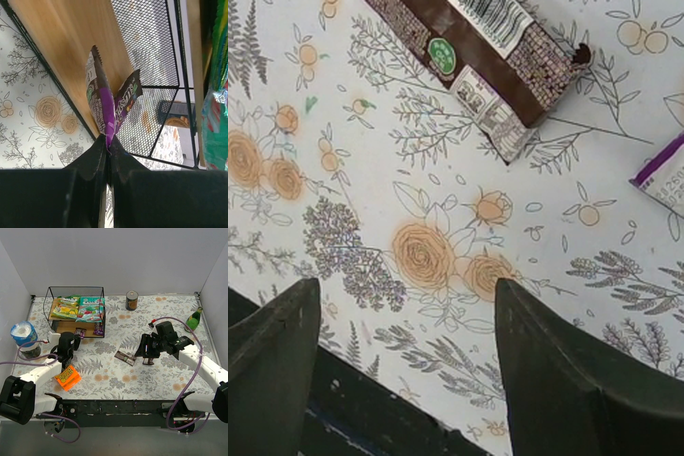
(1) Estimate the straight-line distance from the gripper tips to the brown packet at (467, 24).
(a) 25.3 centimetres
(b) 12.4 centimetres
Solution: b
